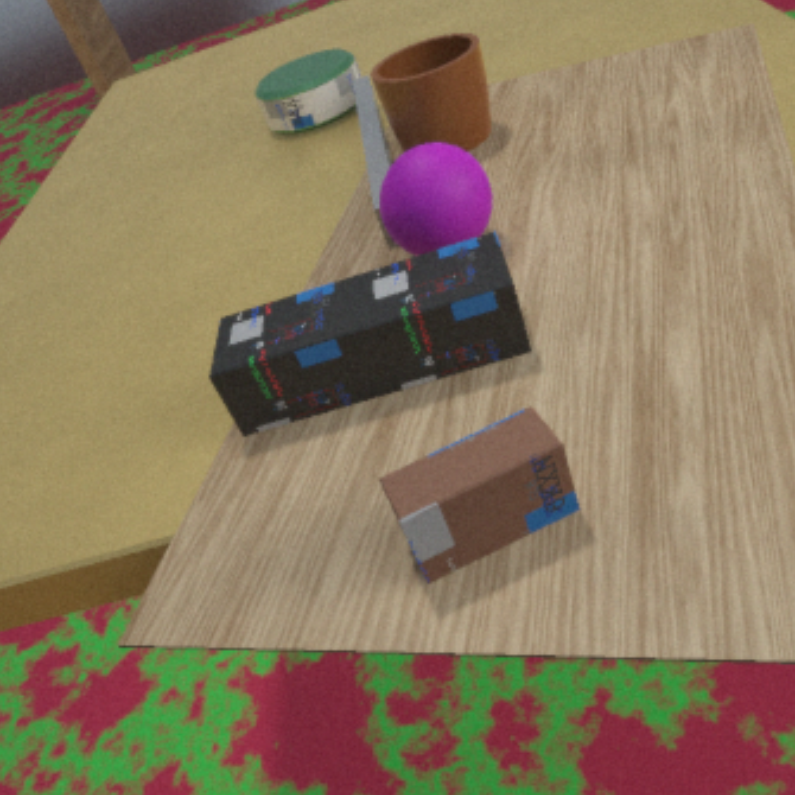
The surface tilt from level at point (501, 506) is 90 degrees.
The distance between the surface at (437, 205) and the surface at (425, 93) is 0.136 m.
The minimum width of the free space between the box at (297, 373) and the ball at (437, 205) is 0.032 m.
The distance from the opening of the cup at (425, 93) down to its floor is 0.052 m.
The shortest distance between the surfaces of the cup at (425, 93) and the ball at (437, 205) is 0.082 m.
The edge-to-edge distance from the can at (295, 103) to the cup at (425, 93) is 0.100 m.
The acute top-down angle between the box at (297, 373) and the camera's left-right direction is 4 degrees.
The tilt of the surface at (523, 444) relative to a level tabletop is 1 degree.
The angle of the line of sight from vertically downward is 53 degrees.
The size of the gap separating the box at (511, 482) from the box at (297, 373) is 0.069 m.
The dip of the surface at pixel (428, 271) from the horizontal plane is 0 degrees.
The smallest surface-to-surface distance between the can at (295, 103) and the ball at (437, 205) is 0.233 m.
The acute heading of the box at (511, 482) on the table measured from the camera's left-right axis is 19 degrees.
